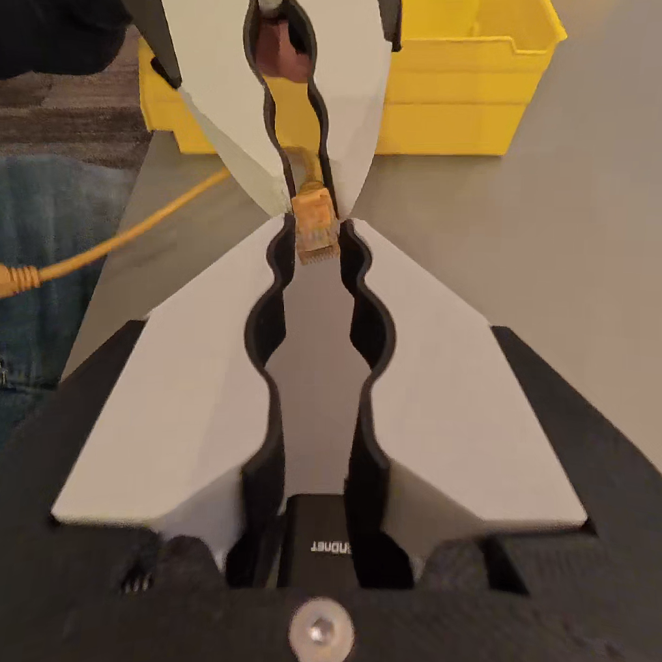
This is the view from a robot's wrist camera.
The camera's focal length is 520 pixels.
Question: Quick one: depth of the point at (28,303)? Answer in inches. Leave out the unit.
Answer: 13.8

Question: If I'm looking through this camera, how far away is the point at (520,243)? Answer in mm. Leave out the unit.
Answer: 364

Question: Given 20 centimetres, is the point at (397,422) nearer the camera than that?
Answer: yes

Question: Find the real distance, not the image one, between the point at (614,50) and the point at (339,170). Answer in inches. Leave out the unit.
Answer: 20.1

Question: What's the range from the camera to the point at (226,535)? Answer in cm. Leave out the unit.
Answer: 7.5

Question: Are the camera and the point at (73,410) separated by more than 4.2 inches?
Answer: no

